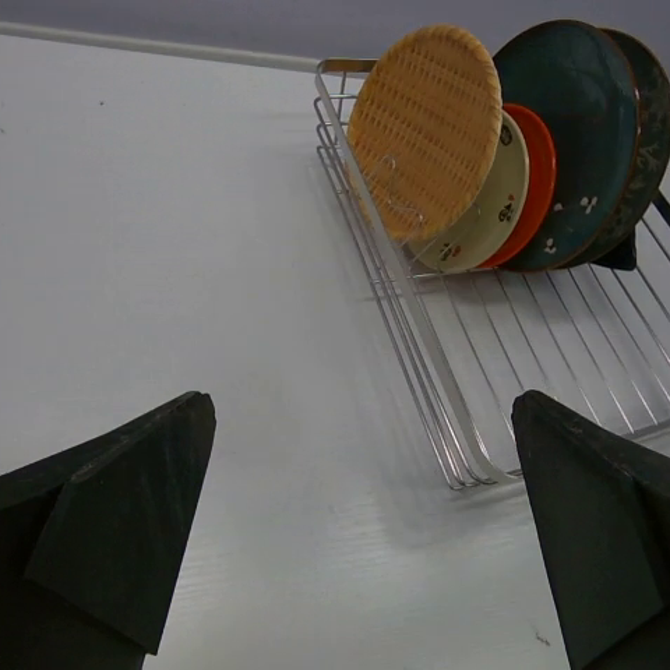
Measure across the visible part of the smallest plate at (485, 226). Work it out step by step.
True size ≈ 13.4 cm
Edge pixels: (436, 270), (527, 146)
Apparent size = √((527 - 436)² + (270 - 146)²) = 154 px
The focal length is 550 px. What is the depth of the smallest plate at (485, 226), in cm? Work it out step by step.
Depth = focal length · true size / apparent size = 550 · 13.4 / 154 = 47.9 cm
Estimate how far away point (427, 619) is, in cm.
38.1
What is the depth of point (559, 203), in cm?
47.0
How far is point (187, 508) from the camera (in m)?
0.132
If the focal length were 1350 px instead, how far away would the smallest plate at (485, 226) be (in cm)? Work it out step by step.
Depth = focal length · true size / apparent size = 1350 · 13.4 / 154 = 117.5 cm
